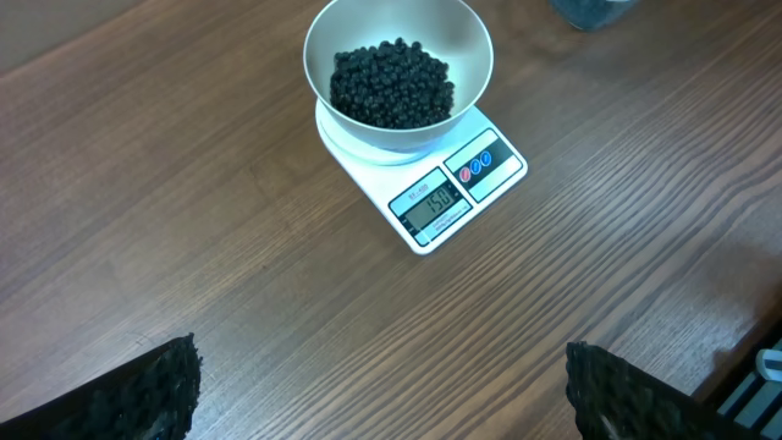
The distance separating the scale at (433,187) from the fingertips is 12in.
Compared with the jaws, the bowl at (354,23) is off to the left.
From the hand camera's perspective, the bowl is offset from the gripper centerline by 3in up.
The approach depth from the fingertips to the bowl is about 14in.
